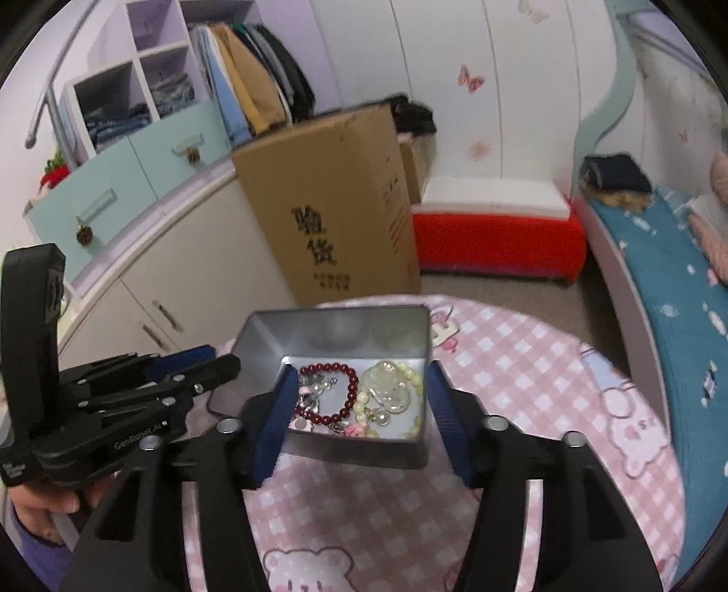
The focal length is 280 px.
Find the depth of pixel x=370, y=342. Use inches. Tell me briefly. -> From where the picture was taken, pixel x=370, y=342 is about 9.0 in away.
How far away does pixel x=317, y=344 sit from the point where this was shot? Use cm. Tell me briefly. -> The depth of pixel x=317, y=344 is 24.4 cm.
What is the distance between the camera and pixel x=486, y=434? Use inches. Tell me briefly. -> Seen from the camera, pixel x=486, y=434 lies at a depth of 2.7 in.
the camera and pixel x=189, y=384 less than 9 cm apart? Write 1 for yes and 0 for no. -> 0
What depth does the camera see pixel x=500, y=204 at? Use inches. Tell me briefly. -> The distance from the camera to pixel x=500, y=204 is 38.5 in.
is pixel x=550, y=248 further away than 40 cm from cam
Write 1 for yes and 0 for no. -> 1
